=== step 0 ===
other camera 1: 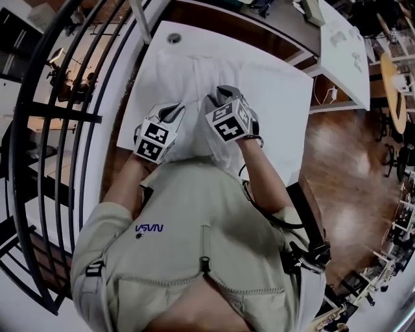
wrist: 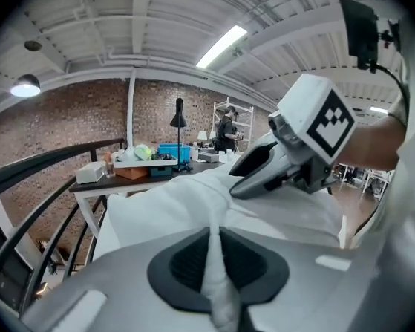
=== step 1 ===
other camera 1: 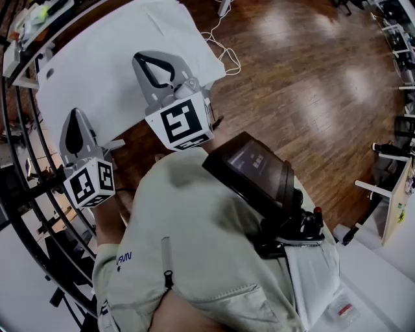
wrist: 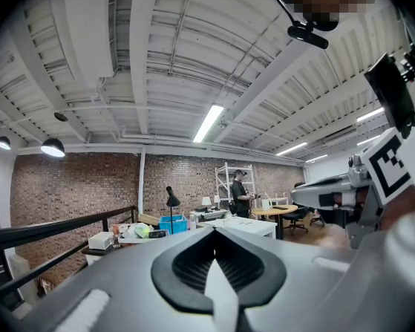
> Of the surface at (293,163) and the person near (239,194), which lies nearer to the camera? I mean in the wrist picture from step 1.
person near (239,194)
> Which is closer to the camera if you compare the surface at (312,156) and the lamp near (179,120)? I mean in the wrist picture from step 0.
surface at (312,156)
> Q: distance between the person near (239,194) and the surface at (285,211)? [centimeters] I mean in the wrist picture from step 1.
87
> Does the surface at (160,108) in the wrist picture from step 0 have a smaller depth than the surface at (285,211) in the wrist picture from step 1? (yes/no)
No.
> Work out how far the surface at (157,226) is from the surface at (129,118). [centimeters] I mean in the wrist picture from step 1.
251
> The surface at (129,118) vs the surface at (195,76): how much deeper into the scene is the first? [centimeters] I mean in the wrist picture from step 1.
70
